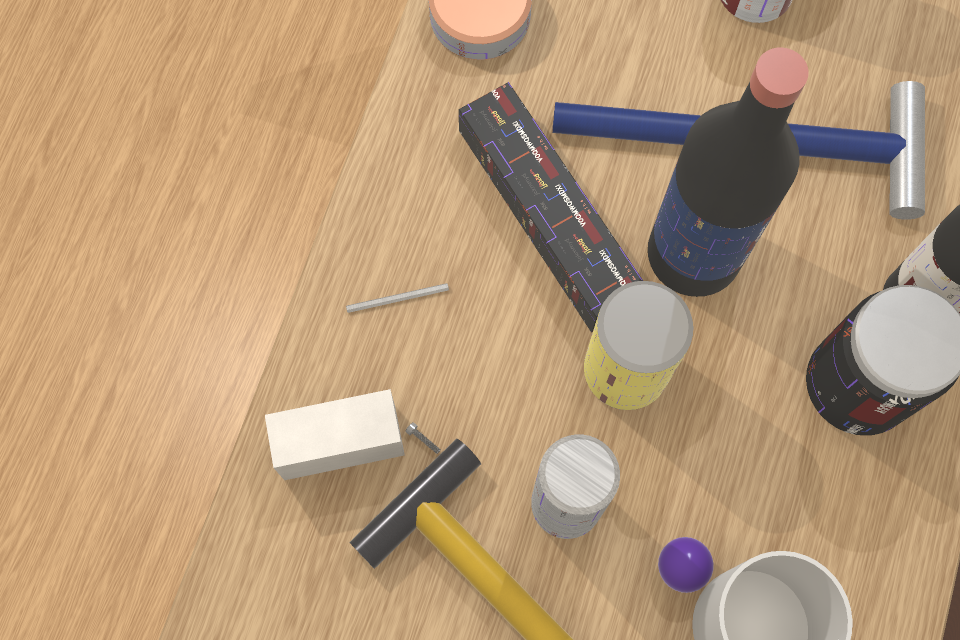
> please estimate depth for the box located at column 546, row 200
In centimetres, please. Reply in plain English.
Close to 97.5 centimetres.
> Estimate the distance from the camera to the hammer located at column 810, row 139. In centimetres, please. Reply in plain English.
Roughly 100.8 centimetres.
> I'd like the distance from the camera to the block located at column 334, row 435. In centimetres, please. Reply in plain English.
90.9 centimetres from the camera.
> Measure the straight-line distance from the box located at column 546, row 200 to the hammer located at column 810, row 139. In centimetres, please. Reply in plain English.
The distance is about 22.2 centimetres.
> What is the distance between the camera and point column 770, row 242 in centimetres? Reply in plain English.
Roughly 100.9 centimetres from the viewpoint.
